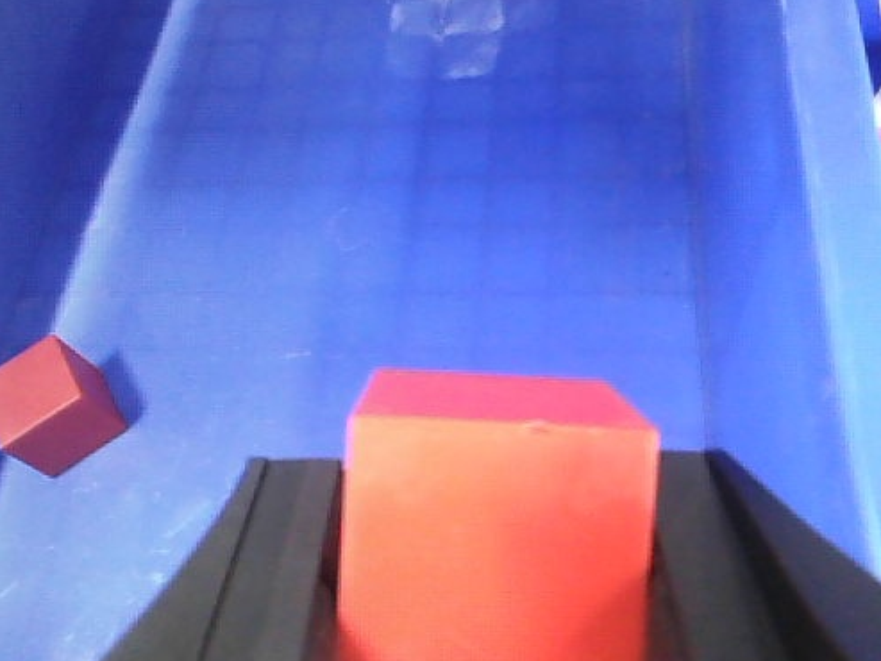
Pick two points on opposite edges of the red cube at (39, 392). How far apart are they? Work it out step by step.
Real span ~ 4.9 cm
Opposite edges: (16, 355), (81, 458)
Span in the image = sqrt((81 - 16)**2 + (458 - 355)**2) = 122 px
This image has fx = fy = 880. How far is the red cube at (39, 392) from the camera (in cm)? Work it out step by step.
Distance from the camera = focal length * real span / span in the image = 880 * 4.9 / 122 = 35.3 cm
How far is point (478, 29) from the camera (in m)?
0.472
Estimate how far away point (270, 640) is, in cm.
7.9
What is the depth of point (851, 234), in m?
0.209
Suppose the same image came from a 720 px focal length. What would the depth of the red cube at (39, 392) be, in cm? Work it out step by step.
Distance from the camera = focal length * real span / span in the image = 720 * 4.9 / 122 = 28.9 cm
